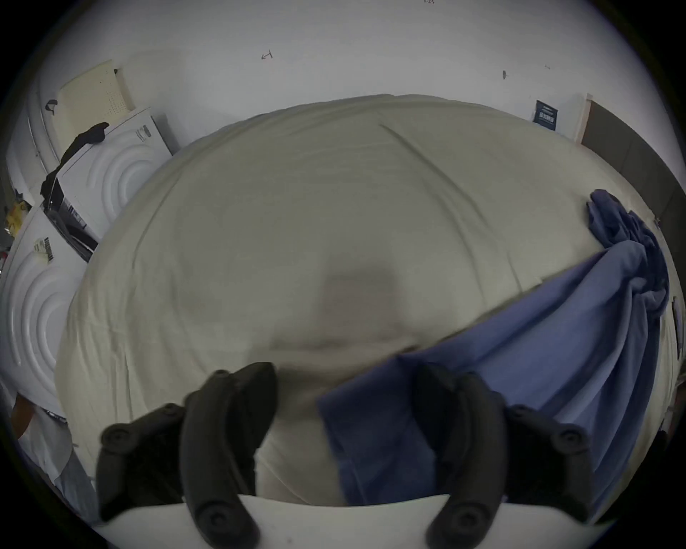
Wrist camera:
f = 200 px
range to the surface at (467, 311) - 10.7 centimeters
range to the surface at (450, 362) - 10.1 centimeters
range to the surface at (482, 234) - 13.5 centimeters
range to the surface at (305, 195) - 18.7 centimeters
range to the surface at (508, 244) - 12.7 centimeters
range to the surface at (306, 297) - 12.7 centimeters
